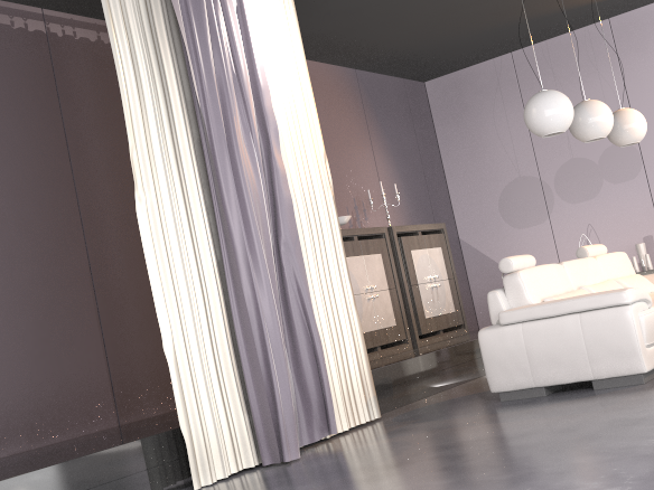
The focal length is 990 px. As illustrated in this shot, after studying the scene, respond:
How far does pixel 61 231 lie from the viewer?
5.96 meters

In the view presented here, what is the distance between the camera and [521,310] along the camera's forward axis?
598 centimetres

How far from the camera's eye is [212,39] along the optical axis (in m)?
5.44

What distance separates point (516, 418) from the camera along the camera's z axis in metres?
5.21

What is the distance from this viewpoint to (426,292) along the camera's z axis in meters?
8.94

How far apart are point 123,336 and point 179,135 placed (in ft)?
5.18

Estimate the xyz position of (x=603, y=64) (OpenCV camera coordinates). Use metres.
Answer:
(2.66, -1.75, 9.90)

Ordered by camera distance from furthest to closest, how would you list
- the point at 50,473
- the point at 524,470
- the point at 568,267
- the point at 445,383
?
the point at 445,383, the point at 568,267, the point at 50,473, the point at 524,470

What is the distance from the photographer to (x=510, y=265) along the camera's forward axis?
6.42 metres

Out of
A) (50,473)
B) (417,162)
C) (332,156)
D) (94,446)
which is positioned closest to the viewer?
(50,473)

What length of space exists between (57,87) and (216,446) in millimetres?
2629

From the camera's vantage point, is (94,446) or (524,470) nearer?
(524,470)

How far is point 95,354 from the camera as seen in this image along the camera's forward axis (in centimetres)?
599

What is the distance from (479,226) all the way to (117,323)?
5.36 m

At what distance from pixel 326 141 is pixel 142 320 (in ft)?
10.1

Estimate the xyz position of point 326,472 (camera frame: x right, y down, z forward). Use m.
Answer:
(-0.01, 1.05, 4.60)

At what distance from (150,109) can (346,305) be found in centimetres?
194

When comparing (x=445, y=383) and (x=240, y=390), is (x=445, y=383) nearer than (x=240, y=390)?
No

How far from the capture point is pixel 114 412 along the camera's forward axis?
6016 mm

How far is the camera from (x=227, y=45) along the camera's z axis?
557 cm

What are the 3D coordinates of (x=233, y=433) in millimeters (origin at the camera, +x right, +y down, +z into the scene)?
(-487, 980, 5127)

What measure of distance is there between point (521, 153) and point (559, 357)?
4809 mm

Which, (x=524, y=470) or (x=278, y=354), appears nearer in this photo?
(x=524, y=470)
